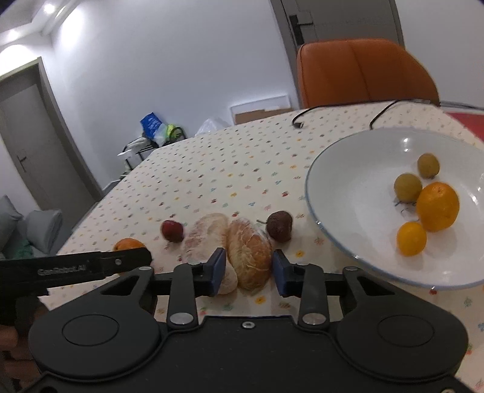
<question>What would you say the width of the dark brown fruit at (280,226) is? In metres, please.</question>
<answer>0.022</answer>
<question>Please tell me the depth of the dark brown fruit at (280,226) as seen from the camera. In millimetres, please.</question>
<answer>179</answer>
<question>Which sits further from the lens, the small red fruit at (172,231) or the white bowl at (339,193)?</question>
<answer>small red fruit</answer>
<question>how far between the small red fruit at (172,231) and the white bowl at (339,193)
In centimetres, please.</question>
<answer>16.3</answer>
